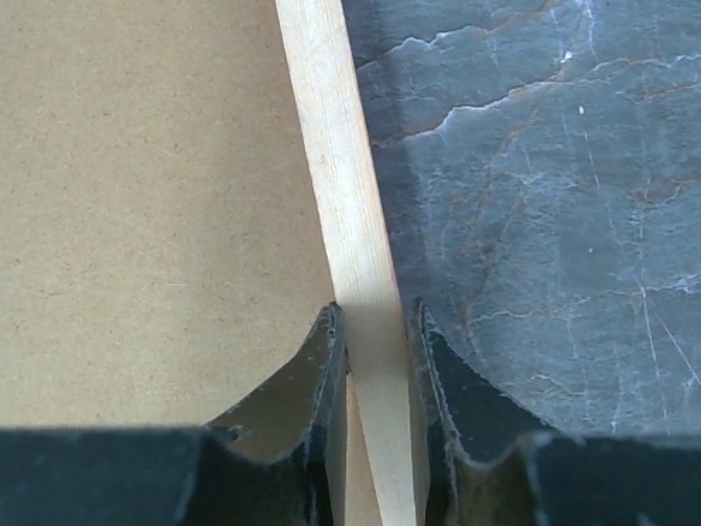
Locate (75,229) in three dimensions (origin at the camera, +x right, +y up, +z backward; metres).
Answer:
(-0.074, 0.009, -0.169)

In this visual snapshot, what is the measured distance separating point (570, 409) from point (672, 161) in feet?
0.24

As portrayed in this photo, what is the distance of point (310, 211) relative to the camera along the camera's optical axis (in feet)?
0.54

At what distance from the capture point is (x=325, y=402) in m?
0.09

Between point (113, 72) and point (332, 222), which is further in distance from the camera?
point (113, 72)

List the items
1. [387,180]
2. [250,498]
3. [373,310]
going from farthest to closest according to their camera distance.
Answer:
[387,180] → [373,310] → [250,498]

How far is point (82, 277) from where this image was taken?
6.69 inches

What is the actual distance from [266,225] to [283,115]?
0.098 ft

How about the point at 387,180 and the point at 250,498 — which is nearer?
the point at 250,498

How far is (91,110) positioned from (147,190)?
0.03 meters

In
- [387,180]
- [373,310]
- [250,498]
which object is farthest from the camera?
[387,180]

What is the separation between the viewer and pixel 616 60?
0.16 m

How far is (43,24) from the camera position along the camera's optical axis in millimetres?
166

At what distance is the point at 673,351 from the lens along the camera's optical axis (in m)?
0.16

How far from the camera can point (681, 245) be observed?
158 millimetres

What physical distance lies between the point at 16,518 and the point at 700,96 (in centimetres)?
17.5

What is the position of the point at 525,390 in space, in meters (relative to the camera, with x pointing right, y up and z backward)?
(0.048, -0.035, -0.164)

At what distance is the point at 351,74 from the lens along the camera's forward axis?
14.3 cm

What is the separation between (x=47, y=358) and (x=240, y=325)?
0.175 feet

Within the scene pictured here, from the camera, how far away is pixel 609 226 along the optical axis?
0.523ft

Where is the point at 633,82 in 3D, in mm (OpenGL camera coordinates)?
(75, 48, -156)

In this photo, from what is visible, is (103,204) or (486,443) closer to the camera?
(486,443)

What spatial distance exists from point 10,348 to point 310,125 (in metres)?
0.10
